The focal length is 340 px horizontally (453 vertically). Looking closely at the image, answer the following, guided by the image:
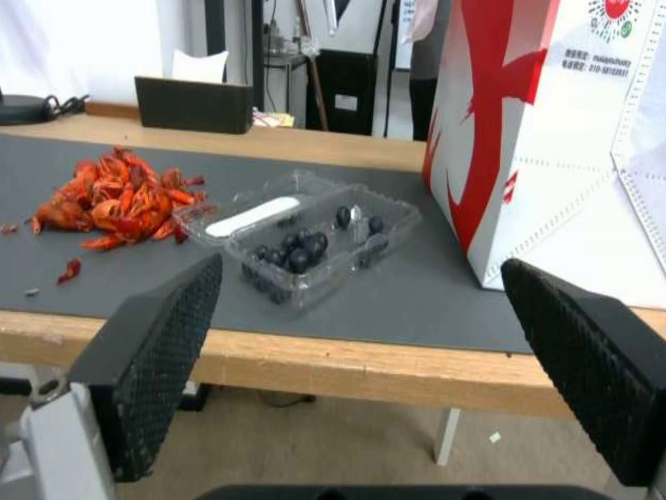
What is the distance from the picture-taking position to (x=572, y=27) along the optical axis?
26.0 cm

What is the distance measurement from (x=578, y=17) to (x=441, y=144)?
194mm

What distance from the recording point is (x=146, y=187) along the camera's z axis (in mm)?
408

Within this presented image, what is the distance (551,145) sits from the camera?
288 mm

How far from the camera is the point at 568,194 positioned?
301 mm

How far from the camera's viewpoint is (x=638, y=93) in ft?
0.905

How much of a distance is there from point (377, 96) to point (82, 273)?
8.663 feet

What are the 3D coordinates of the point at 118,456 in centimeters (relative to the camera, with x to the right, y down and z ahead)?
(-4.5, 3.3, 7.1)

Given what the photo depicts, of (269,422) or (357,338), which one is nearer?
(357,338)

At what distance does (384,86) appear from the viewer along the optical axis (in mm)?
2675

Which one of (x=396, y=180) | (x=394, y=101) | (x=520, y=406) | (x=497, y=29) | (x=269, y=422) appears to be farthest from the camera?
(x=394, y=101)

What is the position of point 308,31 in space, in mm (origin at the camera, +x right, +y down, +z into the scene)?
(-180, -1189, 2472)

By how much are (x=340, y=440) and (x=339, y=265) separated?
3.035ft

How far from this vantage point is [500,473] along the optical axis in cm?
106.0

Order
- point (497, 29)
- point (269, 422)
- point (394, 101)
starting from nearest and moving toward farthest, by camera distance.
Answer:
point (497, 29) → point (269, 422) → point (394, 101)

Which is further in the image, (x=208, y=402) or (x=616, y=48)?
(x=208, y=402)

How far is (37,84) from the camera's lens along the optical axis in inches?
32.23

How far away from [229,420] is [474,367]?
1.054 m

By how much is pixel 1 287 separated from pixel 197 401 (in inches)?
37.80

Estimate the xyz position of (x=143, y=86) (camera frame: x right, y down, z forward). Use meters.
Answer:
(-0.395, -0.256, 0.707)

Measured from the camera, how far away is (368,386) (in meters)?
0.246

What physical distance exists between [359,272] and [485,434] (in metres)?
1.066

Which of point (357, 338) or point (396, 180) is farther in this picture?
point (396, 180)
